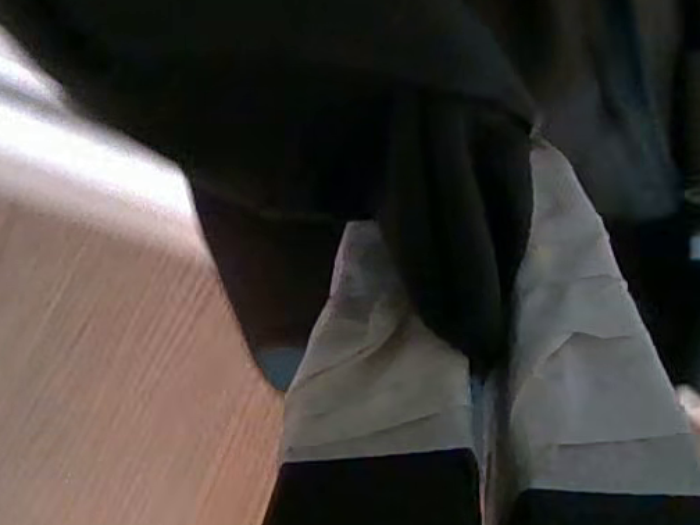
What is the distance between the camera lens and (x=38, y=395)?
1.398 ft

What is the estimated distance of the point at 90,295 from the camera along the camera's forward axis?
0.422 metres

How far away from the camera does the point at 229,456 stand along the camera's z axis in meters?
0.489

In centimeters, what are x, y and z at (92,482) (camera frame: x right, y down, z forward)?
(-12.6, 10.7, 45.4)

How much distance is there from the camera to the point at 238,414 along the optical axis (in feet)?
1.584

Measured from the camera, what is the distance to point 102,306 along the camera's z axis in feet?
1.402

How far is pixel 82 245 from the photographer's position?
0.413 m

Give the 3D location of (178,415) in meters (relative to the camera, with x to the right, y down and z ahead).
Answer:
(-0.086, 0.076, 0.466)

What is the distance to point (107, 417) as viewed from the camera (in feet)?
1.464

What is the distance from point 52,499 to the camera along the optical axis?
0.446 m

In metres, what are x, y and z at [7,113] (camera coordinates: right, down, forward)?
(-0.119, -0.052, 0.314)

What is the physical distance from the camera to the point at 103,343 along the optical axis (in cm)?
43.3
